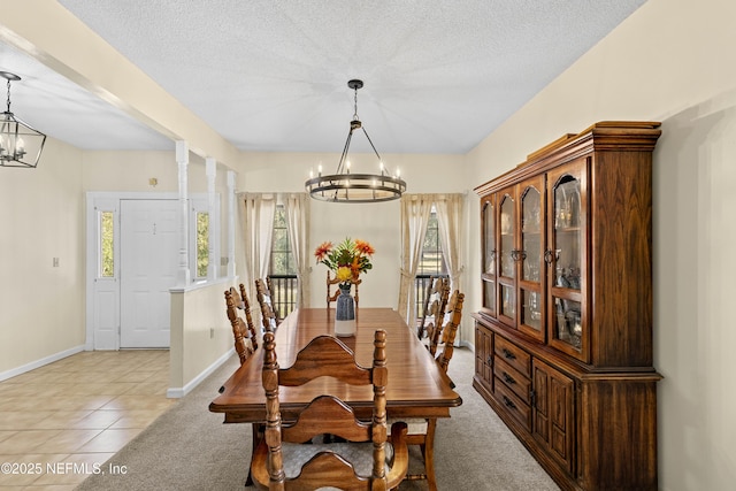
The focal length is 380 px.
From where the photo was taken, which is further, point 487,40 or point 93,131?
point 93,131

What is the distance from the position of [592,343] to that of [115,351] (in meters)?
5.72

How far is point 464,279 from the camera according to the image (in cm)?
557

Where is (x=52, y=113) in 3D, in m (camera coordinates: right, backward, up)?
(-3.20, -3.89, 1.34)

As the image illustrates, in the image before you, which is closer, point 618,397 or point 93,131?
point 618,397

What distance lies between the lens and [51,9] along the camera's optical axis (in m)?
2.15

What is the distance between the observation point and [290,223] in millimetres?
5473

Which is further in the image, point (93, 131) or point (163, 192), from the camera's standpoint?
point (163, 192)

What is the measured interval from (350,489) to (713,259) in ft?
6.19

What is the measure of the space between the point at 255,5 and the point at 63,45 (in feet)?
3.81

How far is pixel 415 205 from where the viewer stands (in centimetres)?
557

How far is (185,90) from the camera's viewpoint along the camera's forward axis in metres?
3.38

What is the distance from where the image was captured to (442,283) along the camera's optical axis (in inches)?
125

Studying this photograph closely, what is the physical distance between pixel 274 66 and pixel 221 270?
332 cm

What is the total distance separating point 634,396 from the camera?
2029 mm

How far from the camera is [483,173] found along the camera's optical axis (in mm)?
4891

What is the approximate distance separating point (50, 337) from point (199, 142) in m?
3.11

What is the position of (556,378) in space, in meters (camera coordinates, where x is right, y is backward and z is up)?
(1.13, -2.30, -0.80)

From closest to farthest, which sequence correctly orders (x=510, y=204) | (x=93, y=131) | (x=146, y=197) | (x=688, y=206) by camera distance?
(x=688, y=206), (x=510, y=204), (x=93, y=131), (x=146, y=197)

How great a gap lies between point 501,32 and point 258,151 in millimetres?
3866

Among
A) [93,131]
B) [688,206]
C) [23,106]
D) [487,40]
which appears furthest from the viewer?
[93,131]

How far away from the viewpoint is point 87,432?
293cm

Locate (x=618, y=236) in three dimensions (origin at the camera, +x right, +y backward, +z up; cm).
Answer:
(134, -206, 5)
